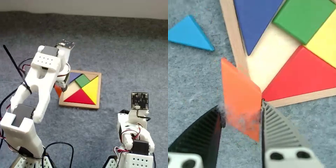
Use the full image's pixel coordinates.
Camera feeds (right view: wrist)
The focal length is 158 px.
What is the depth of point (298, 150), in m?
0.076
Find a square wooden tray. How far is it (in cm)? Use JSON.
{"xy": [232, 39], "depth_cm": 13.6}
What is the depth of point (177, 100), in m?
0.177
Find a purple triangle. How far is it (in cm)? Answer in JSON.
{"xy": [255, 17], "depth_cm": 12.8}
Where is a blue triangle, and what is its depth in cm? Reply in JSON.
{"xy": [189, 35], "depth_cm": 13.5}
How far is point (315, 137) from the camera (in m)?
0.199
